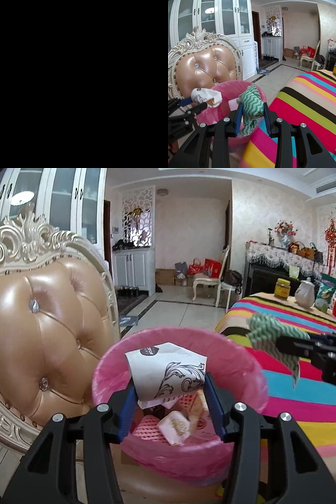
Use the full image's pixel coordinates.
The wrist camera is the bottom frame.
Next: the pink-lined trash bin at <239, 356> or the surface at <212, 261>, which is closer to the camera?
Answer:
The pink-lined trash bin at <239, 356> sits closer.
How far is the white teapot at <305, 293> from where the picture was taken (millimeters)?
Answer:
580 millimeters.
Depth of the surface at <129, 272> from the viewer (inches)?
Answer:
It's about 117.2 inches away.
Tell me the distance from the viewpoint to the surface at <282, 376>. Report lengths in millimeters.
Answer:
The camera is 237 millimeters from the surface at <282, 376>.
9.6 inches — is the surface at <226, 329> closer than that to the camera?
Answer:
No
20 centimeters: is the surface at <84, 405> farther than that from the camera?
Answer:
Yes
